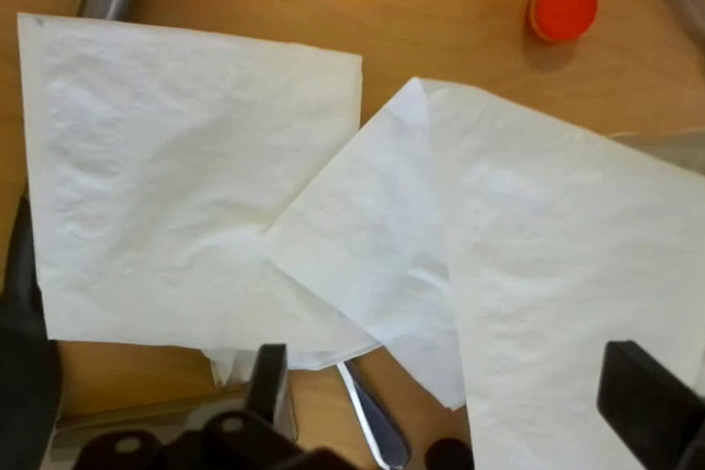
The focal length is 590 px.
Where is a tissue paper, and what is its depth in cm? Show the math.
Position in the image: (187, 122)
Edge pixels: (188, 30), (205, 348)
Size in the image = √((205 − 188)² + (348 − 30)²) = 318 px
True size ≈ 16.6 cm
Depth = focal length × true size ÷ size in the image = 590 × 16.6 ÷ 318 = 30.8 cm
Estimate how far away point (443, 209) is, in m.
0.24
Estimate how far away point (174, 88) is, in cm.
28.3
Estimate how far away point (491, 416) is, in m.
0.25
